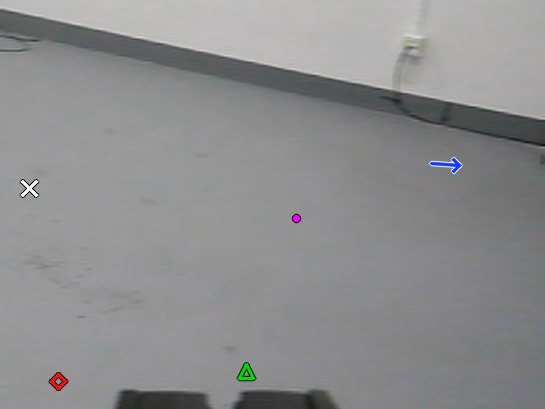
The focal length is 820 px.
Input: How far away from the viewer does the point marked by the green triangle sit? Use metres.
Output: 1.72 m
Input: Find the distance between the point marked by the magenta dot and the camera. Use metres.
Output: 2.48 m
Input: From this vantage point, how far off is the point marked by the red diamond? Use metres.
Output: 1.58 m
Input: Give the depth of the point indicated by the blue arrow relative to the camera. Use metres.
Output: 3.15 m
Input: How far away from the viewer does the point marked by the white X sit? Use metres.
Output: 2.35 m
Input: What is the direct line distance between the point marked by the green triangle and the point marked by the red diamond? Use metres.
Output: 0.39 m
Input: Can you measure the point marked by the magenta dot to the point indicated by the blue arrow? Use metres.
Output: 0.94 m
